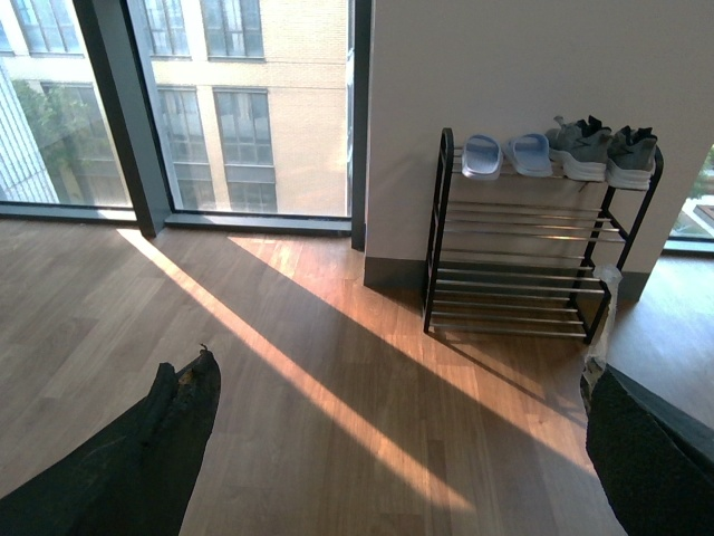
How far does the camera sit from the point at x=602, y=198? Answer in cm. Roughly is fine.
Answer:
Estimated at 122 centimeters.
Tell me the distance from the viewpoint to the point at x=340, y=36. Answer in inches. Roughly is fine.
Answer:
The camera is 57 inches from the point at x=340, y=36.
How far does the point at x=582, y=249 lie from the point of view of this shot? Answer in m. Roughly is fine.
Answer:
Around 1.30 meters.
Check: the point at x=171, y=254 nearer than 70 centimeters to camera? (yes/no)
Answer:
no
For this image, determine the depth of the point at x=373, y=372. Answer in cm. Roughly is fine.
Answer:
Estimated at 108 centimeters.
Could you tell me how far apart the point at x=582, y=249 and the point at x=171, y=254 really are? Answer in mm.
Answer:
The distance is about 1340 millimeters.
